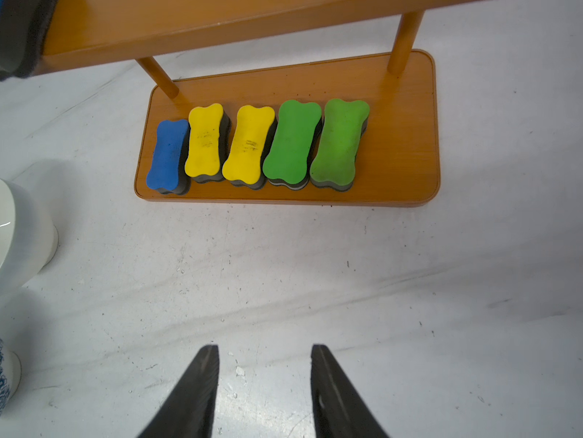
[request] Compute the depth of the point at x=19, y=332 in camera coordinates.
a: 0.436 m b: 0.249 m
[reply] b: 0.249 m
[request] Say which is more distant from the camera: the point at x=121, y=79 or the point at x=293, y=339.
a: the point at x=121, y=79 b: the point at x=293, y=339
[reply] a: the point at x=121, y=79
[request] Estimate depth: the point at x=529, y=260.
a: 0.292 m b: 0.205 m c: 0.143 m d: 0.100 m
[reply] b: 0.205 m
